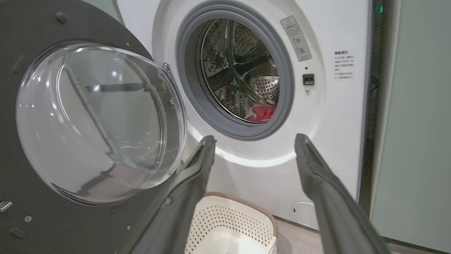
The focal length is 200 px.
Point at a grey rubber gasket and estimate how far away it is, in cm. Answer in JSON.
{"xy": [238, 129], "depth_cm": 56.6}
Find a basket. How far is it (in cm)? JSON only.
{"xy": [232, 229], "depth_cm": 62.0}
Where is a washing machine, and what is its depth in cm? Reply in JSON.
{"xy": [256, 28], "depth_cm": 37.9}
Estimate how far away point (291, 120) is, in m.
0.449
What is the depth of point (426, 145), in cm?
32.8
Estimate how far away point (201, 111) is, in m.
0.584
